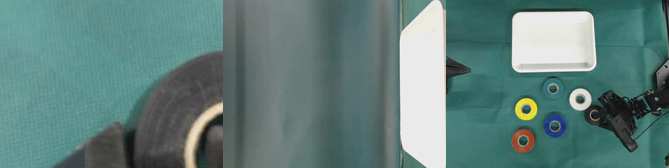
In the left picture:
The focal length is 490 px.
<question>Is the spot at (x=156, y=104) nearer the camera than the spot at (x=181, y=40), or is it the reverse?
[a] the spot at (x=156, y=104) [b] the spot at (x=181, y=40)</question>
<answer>[a] the spot at (x=156, y=104)</answer>
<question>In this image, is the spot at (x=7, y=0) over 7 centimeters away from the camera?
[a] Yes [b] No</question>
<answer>[a] Yes</answer>
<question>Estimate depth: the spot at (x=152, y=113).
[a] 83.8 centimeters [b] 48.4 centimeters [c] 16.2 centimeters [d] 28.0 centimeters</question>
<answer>[c] 16.2 centimeters</answer>
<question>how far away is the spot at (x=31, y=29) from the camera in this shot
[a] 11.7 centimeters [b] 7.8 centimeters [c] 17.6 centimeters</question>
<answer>[c] 17.6 centimeters</answer>
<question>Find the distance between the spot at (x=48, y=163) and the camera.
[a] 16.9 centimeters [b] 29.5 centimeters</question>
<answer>[a] 16.9 centimeters</answer>
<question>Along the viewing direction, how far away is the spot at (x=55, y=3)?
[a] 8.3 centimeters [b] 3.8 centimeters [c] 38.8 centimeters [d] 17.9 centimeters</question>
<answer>[d] 17.9 centimeters</answer>
